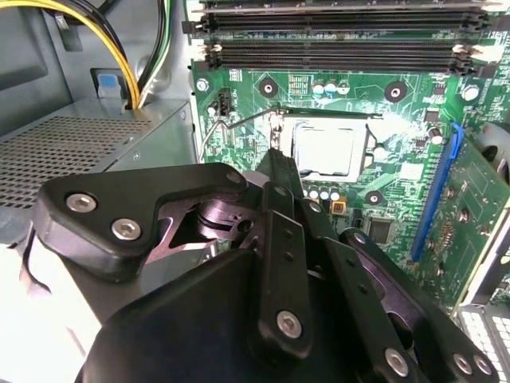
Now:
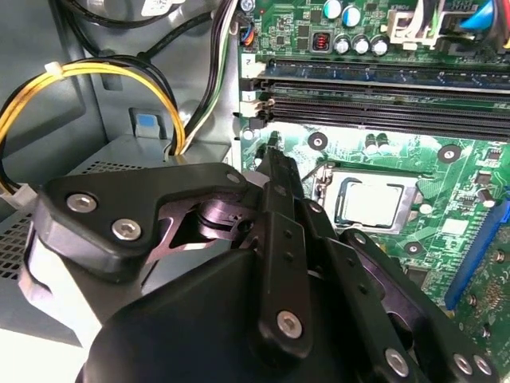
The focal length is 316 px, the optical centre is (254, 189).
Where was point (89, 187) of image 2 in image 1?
on the gripper
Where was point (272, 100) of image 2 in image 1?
[219, 46]
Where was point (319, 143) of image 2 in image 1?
[270, 89]
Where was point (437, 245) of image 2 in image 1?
[397, 193]
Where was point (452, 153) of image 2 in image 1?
[398, 91]
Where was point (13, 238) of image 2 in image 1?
out of view
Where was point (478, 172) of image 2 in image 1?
[426, 110]
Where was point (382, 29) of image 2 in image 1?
out of view
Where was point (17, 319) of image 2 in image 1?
out of view
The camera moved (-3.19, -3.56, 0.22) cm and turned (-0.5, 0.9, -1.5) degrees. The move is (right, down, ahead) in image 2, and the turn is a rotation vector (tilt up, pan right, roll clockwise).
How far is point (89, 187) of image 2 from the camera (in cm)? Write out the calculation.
Same point in image 1: it moves with the camera, so can't triangulate
Depth ≈ 7.7 cm
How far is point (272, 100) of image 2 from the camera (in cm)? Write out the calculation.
Same point in image 1: (219, 46)
Lens distortion: small
Corrected for the turn = (219, 46) rotated by (0.5, -0.9, 1.5) degrees = (218, 41)
Shift in y = 41 − 100 = -59 px
Pixels from centre = 41 − 189 = -148 px
Depth = (focal length × move down − pixels from centre × move ahead) ÷ shift = (316 × (-3.56) − (-148) × 0.22) ÷ (-59) = (-1124.96 − (-32.56)) ÷ (-59) = -1092.4 ÷ (-59) = 18.5 cm
